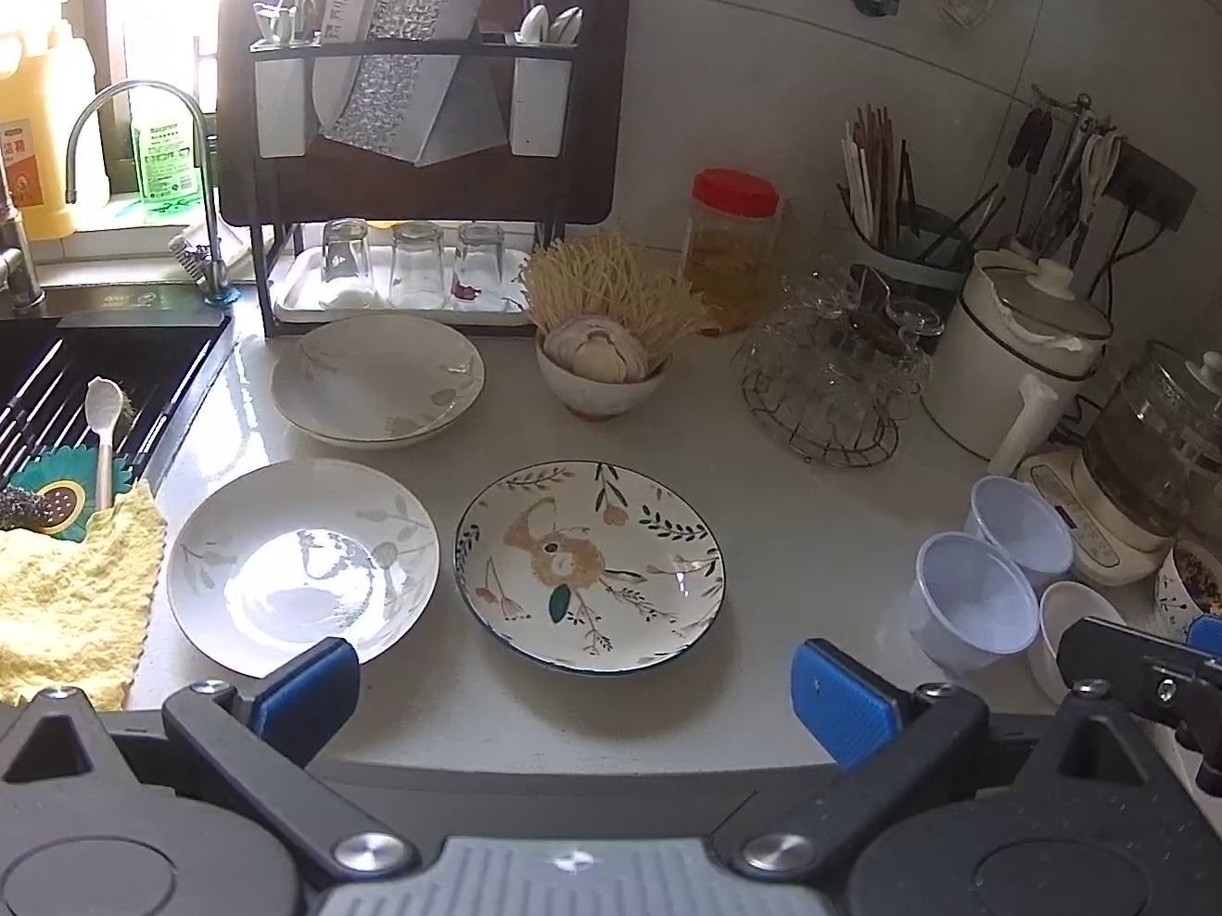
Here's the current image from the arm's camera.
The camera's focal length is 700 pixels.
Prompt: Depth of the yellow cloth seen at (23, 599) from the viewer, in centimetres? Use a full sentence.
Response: Looking through the camera, the yellow cloth seen at (23, 599) is about 38.2 centimetres away.

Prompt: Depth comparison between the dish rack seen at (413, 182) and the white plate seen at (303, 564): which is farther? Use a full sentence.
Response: Looking at the dish rack seen at (413, 182) and the white plate seen at (303, 564), the one further back is the dish rack.

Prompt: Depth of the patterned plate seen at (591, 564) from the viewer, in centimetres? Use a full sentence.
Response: The distance from the camera to the patterned plate seen at (591, 564) is 49.3 centimetres.

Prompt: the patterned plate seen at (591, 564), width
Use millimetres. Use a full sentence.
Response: The patterned plate seen at (591, 564) has a width of 187 millimetres.

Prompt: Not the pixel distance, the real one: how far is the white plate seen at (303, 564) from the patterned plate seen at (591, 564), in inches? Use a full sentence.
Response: A string stretched from the white plate seen at (303, 564) to the patterned plate seen at (591, 564) would measure 8.1 inches.

